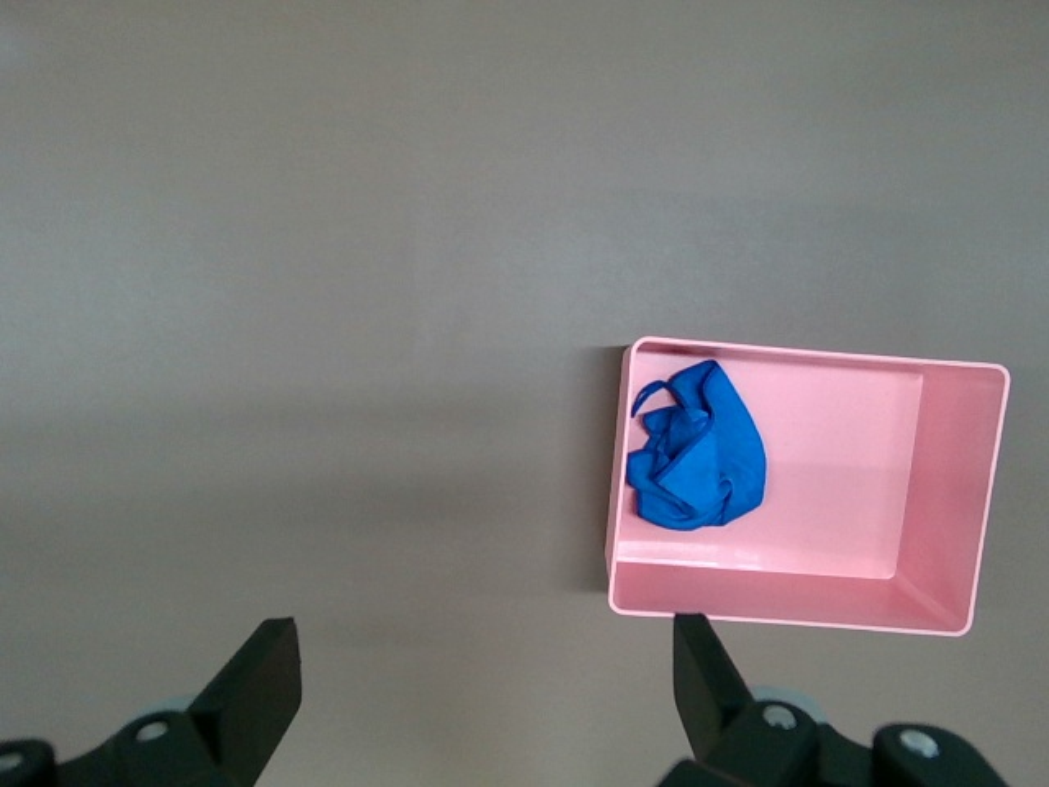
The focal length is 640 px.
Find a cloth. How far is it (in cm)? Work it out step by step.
Position in the image: (697, 474)
Endpoints: (660, 381), (719, 525)
Size in the image = √((719 − 660)² + (525 − 381)²) = 156 px
Real size ≈ 15.1 cm
Depth = focal length × real size / size in the image = 640 × 15.1 / 156 = 61.9 cm
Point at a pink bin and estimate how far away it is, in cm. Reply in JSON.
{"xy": [864, 533], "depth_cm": 64.4}
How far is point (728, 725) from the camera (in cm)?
11.0
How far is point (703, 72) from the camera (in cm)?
59.3
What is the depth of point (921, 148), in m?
0.601
